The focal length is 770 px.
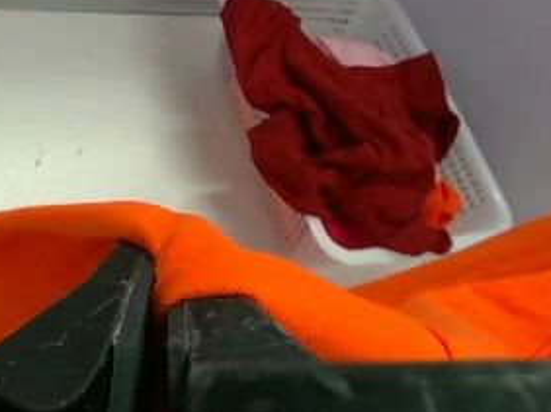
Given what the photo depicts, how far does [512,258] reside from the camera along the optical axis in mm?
349

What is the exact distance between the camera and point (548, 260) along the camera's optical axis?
0.340 m

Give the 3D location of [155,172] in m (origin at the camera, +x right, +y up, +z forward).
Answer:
(-0.125, 0.035, 0.782)

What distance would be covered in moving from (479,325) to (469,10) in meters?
0.703

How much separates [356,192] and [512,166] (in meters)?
0.277

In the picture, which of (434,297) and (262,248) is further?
(262,248)

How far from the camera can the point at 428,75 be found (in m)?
0.888

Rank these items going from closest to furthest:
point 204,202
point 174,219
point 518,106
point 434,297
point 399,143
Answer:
point 174,219 → point 434,297 → point 399,143 → point 204,202 → point 518,106

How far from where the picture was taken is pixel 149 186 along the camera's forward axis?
0.771m

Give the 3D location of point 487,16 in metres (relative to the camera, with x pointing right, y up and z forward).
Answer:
(0.248, 0.224, 0.914)

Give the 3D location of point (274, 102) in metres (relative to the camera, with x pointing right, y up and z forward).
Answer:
(-0.002, 0.100, 0.733)

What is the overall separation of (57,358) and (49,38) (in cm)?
78.0

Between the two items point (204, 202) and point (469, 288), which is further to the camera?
point (204, 202)

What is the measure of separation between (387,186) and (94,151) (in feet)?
0.953

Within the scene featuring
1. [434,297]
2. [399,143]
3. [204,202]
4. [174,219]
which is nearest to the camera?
[174,219]

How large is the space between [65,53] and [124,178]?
160 mm

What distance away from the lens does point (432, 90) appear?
0.880 metres

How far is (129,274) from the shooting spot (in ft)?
0.366

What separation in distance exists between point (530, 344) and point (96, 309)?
0.240 m

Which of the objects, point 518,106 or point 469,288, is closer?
point 469,288

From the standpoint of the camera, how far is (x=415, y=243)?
73.3 cm

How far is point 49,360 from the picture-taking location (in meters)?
0.080

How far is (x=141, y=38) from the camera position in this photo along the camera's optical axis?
865mm
